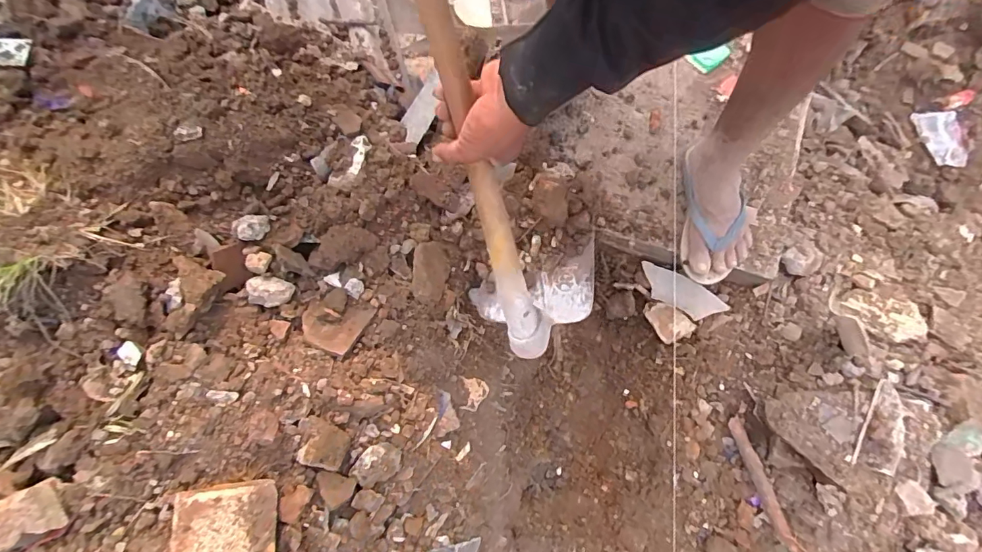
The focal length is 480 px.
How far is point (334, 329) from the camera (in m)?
0.683
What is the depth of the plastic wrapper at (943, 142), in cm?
130.3
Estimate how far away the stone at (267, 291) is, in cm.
66.8
